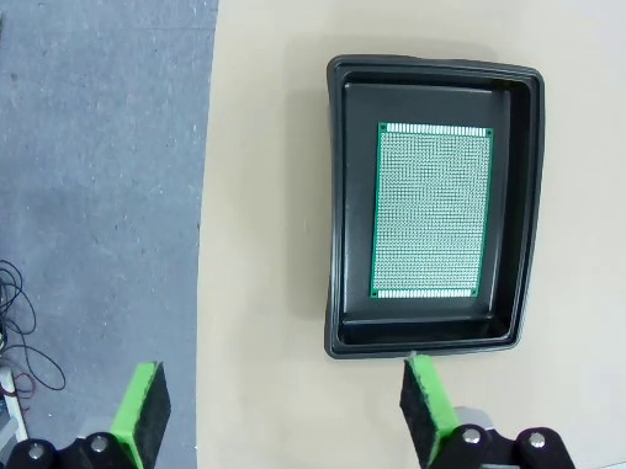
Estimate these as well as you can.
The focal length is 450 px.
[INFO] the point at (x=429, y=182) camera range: 11.3in
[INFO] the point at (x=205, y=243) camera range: 11.6in
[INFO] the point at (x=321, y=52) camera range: 10.4in
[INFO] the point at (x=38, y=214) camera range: 46.5in
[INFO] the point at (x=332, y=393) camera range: 12.9in
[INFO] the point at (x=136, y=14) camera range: 41.1in
